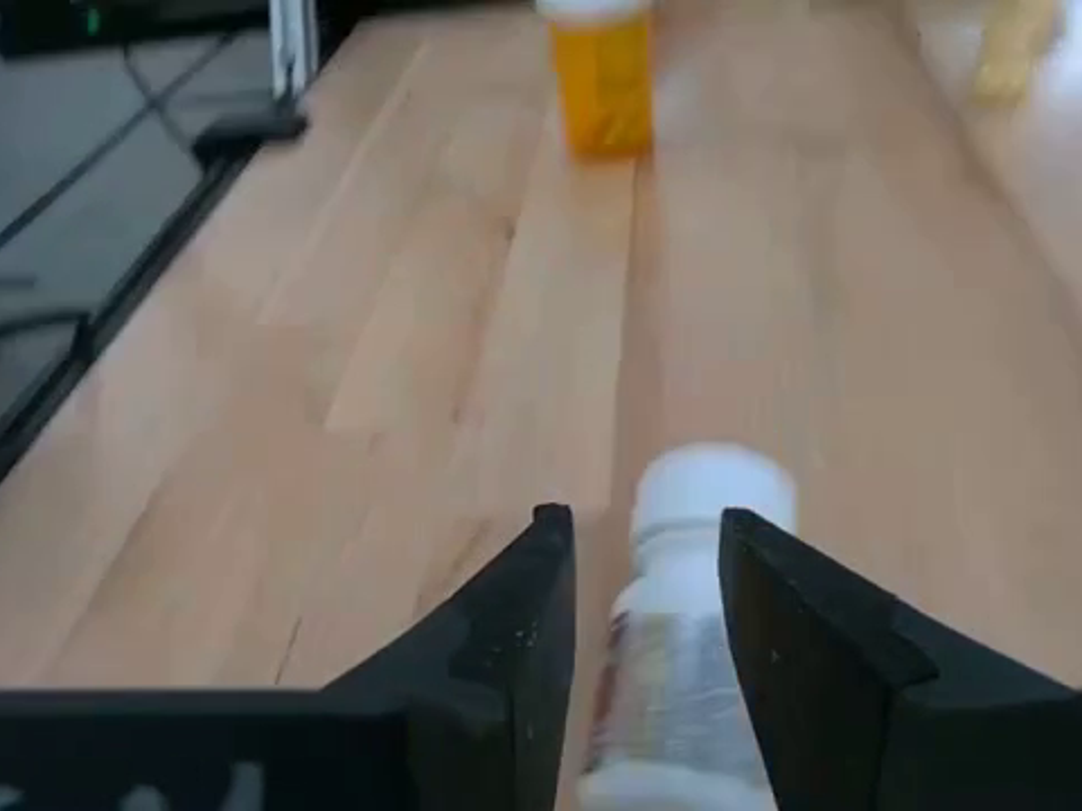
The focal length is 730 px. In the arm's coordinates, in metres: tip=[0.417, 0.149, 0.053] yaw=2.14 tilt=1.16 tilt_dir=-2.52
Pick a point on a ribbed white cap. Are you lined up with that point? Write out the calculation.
Ribbed white cap: at (711, 476)
Spot straight below the gripper: (681, 715)
Offset right in the picture ~ 0.013 m
Offset up in the picture ~ 0.051 m
Picture right, in the arm's axes = (cos(yaw), sin(yaw)) = (cos(2.14), sin(2.14)) = (-0.539, 0.842)
Picture up, in the arm's axes = (-sin(yaw), cos(yaw)) = (-0.842, -0.539)
Move = offset right * picture right + offset up * picture up = 0.013 * (-0.539, 0.842) + 0.051 * (-0.842, -0.539) = (-0.050, -0.017) m
New position = tip + move = (0.417, 0.149) + (-0.050, -0.017) = (0.367, 0.132) m
Length of the move = sqrt((-0.050)**2 + (-0.017)**2) = 0.053 m
Lined up (within 0.02 m)? 0.053 >= 0.02, so no
